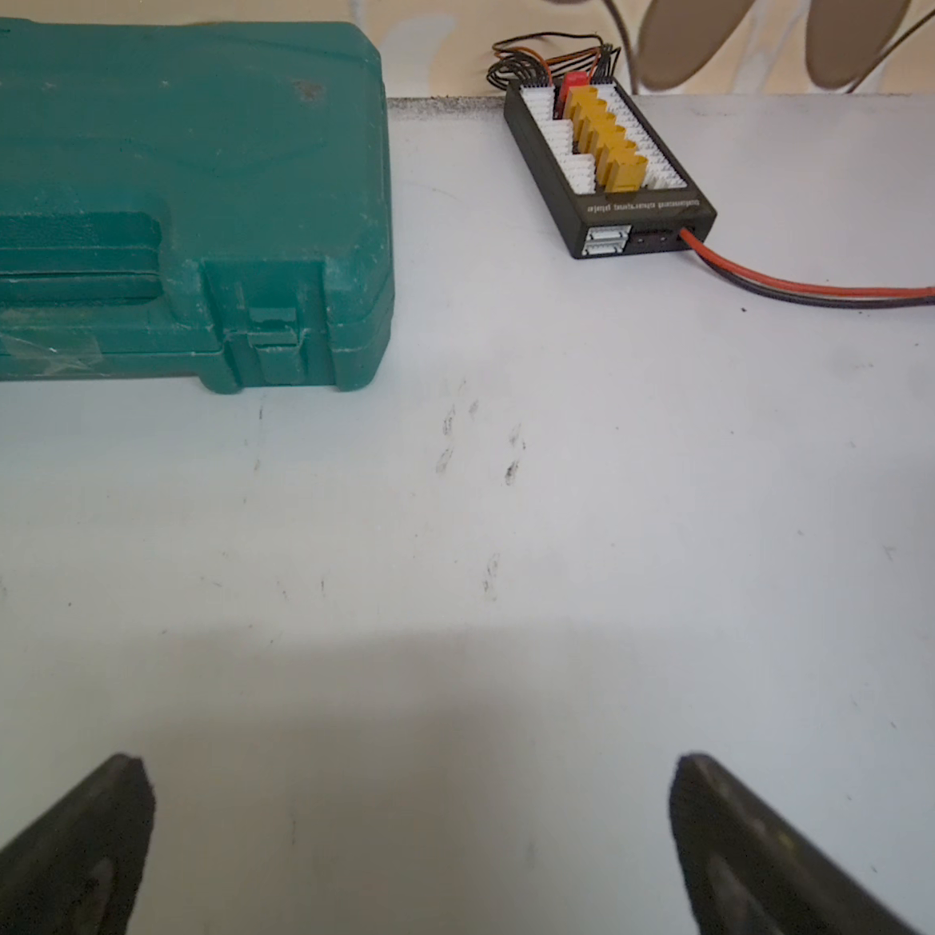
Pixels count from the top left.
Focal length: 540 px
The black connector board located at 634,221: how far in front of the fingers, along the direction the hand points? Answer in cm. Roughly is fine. ~20 centimetres.
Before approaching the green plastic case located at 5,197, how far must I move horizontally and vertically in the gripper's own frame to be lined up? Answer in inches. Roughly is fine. Left: 5 inches and up: 3 inches.
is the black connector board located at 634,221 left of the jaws No.
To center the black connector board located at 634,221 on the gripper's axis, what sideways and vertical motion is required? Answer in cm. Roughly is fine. Right: 10 centimetres and up: 7 centimetres.
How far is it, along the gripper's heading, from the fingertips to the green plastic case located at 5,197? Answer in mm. ~141 millimetres.
